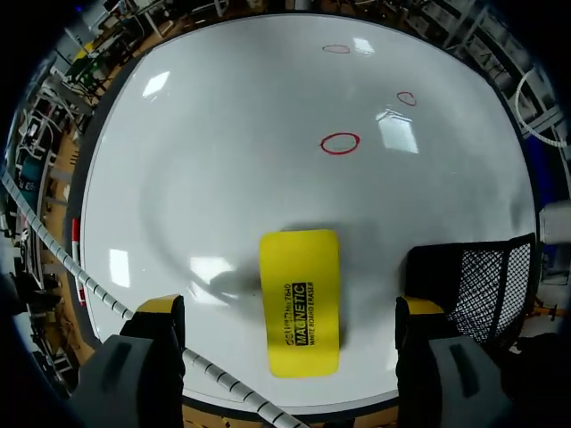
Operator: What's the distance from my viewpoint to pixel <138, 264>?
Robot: Roughly 14.0 cm.
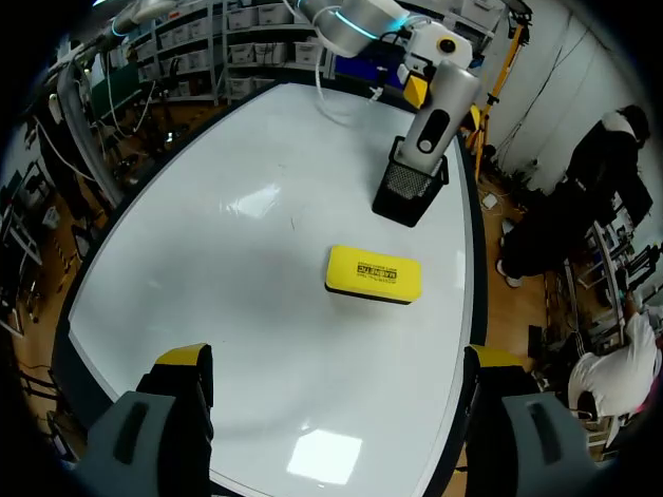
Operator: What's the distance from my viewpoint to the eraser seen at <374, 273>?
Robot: Roughly 24.1 cm.
